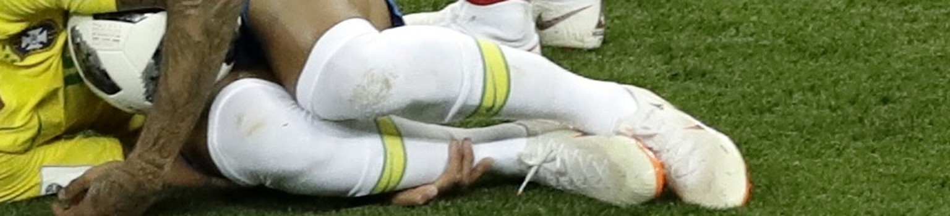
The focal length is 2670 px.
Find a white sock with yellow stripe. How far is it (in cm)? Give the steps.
Pixel: (448, 79)
Endpoints: (305, 65), (633, 102)
Apparent span = √((633 − 305)² + (102 − 65)²) = 330 px
Actual span ≈ 44.5 cm
Distance from the camera = focal length × actual span / apparent span = 2670 × 44.5 / 330 = 360.0 cm
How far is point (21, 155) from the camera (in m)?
3.821
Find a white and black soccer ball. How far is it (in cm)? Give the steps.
Pixel: (122, 55)
Endpoints: (68, 36), (221, 78)
Apparent span = √((221 − 68)² + (78 − 36)²) = 159 px
Actual span ≈ 21.5 cm
Distance from the camera = focal length × actual span / apparent span = 2670 × 21.5 / 159 = 361.0 cm
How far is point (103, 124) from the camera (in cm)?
395.1
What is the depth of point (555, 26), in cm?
462.7
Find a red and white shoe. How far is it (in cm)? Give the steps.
Pixel: (594, 166)
Endpoints: (524, 152), (662, 180)
Apparent span = √((662 − 524)² + (180 − 152)²) = 141 px
Actual span ≈ 19.4 cm
Distance from the camera = focal length × actual span / apparent span = 2670 × 19.4 / 141 = 367.4 cm
